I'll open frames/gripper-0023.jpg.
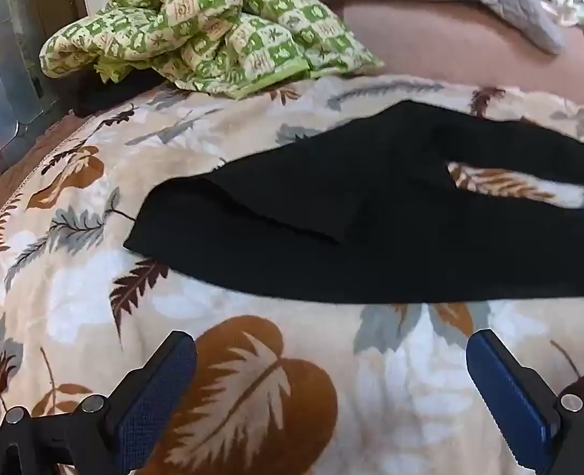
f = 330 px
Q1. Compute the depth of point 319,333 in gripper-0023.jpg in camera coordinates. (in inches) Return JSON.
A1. {"result_in": 9.1}

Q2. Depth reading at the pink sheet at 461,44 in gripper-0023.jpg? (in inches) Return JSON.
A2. {"result_in": 19.8}

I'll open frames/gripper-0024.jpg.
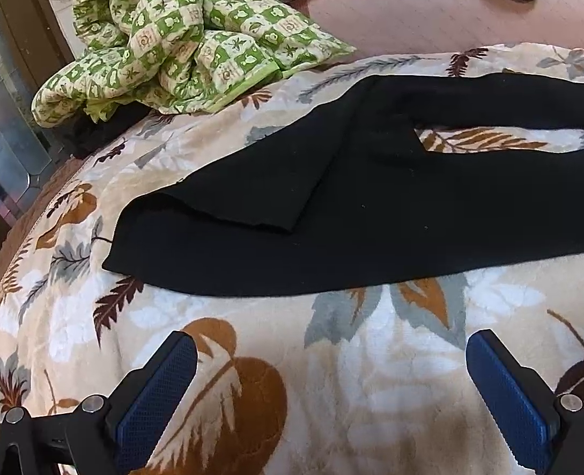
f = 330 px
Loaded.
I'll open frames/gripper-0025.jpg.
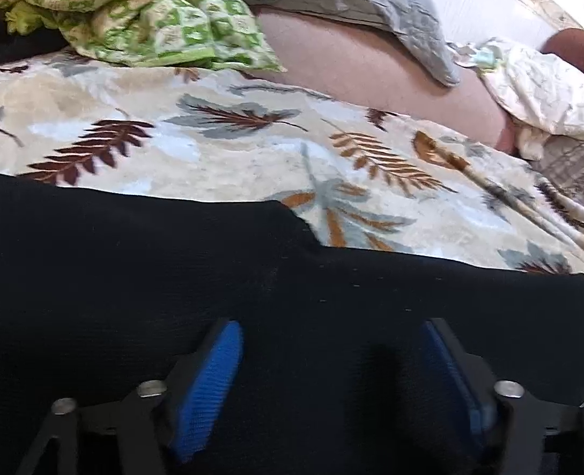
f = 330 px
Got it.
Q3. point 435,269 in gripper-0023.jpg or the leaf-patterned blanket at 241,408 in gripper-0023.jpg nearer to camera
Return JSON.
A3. {"result": "leaf-patterned blanket at 241,408 in gripper-0023.jpg"}

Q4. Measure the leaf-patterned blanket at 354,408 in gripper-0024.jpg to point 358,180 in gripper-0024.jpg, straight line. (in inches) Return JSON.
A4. {"result_in": 6.9}

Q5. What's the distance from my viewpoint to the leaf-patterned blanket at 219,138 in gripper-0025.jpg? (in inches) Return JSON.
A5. {"result_in": 11.7}

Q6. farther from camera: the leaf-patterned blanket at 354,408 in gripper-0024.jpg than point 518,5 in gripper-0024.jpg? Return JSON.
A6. {"result": false}

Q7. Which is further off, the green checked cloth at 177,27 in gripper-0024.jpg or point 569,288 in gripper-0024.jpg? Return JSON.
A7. {"result": "green checked cloth at 177,27 in gripper-0024.jpg"}

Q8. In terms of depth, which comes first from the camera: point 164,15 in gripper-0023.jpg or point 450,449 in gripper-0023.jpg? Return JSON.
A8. {"result": "point 450,449 in gripper-0023.jpg"}

